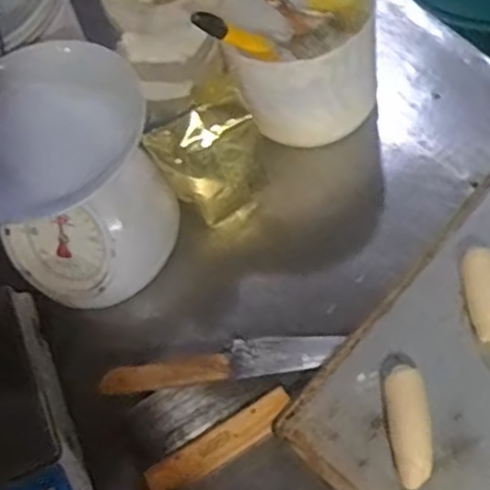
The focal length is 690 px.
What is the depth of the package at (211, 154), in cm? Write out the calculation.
Endpoints: (181, 112), (248, 214)
True size ≈ 13.1 cm
Apparent size = √((248 − 181)² + (214 − 112)²) = 122 px
Distance = focal length × true size / apparent size = 690 × 13.1 / 122 = 74.1 cm
